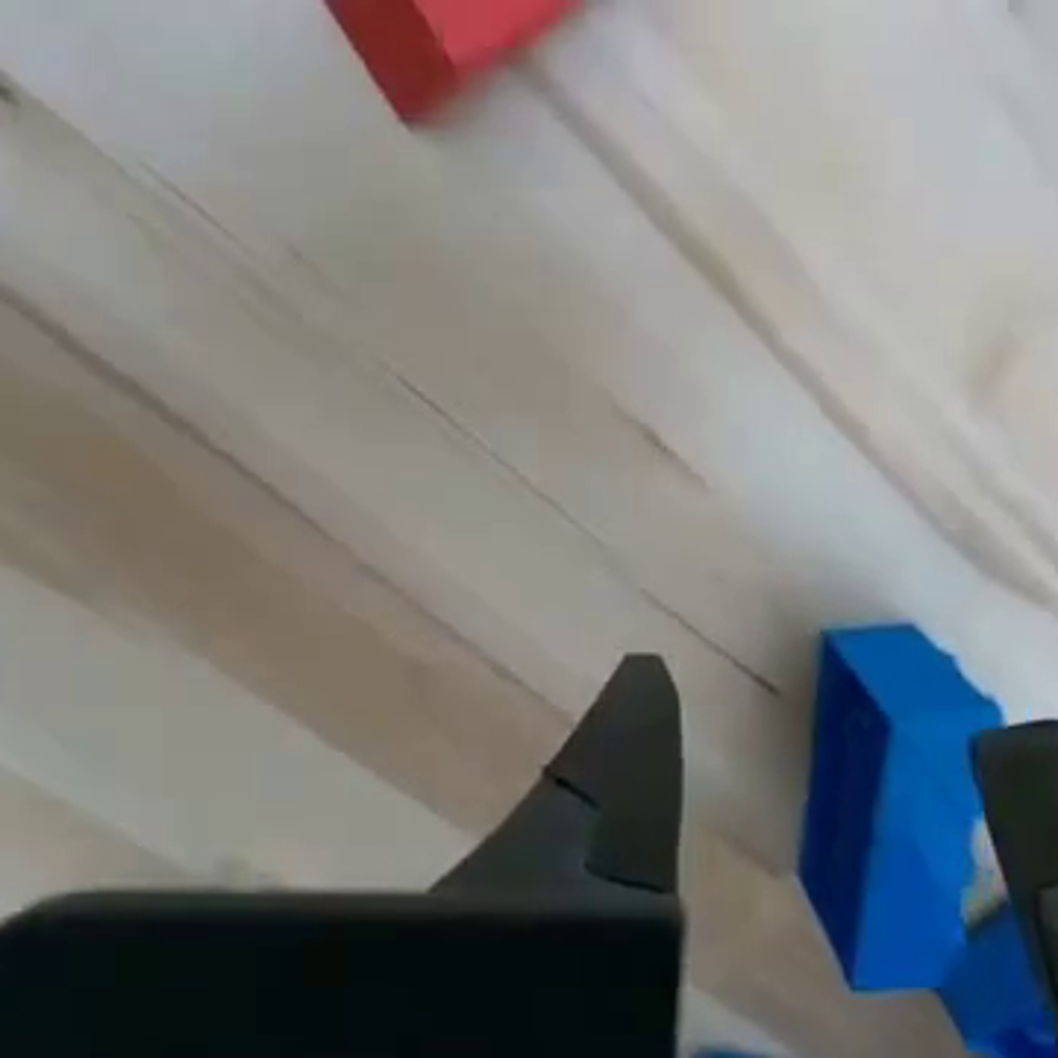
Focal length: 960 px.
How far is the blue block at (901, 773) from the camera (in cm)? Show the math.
Real size: about 6.8 cm
Edge pixels: (882, 988), (914, 628)
Size in pixels = sqrt((914 - 882)^2 + (988 - 628)^2) = 361 px
Distance = focal length * real size / size in pixels = 960 * 6.8 / 361 = 18.1 cm
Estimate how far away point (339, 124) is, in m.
0.142
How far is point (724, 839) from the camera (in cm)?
20.4
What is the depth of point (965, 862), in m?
0.171
